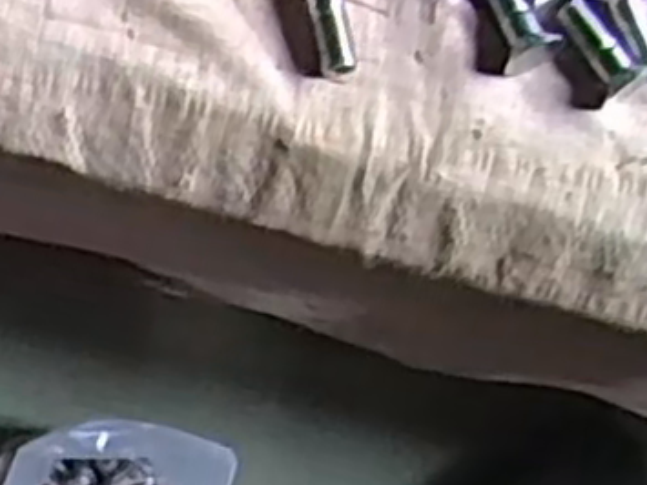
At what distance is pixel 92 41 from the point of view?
37.4cm

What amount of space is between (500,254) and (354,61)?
3.35 inches

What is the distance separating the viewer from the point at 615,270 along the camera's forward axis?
0.42 m

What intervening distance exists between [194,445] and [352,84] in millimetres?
165

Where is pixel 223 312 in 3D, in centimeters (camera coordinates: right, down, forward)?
(-5.6, 3.9, 66.9)

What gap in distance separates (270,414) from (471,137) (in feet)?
0.99

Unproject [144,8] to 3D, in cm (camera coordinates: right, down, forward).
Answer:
(-5.7, -7.4, 38.4)

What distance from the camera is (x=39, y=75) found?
1.225ft

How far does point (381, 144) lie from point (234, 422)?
301 millimetres

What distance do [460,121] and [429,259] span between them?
1.97 inches

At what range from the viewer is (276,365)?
2.189 feet

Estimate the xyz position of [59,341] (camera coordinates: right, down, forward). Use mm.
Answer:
(-146, 55, 651)

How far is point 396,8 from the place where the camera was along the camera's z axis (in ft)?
1.34

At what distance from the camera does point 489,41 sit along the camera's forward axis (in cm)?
41.1

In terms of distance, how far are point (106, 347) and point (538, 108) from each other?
1.074ft

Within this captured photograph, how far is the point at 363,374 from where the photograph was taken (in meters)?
0.67

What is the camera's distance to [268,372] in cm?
66.6

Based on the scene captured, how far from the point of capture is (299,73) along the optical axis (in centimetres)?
39.3
